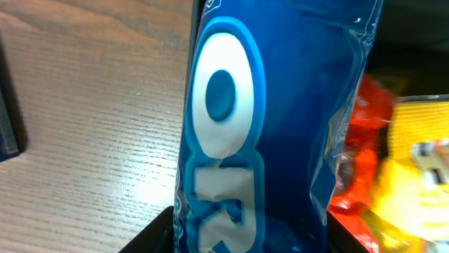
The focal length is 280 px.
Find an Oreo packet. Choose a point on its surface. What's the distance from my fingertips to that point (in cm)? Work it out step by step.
Where the fingertips would meet: at (240, 221), depth ≈ 9.5 cm
Oreo packet: at (289, 23), depth ≈ 6.2 cm
Forward = object depth - fingertip depth = 6.2 - 9.5 = -3.3 cm
Right of the fingertips ≈ 1.1 cm
Down from the fingertips ≈ -5.6 cm
Total distance = √(forward² + right² + down²) = √((-3.3)² + 1.1² + (-5.6)²) = 6.6 cm
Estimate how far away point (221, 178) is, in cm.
6.6
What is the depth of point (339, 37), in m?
0.063
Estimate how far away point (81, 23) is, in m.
0.176
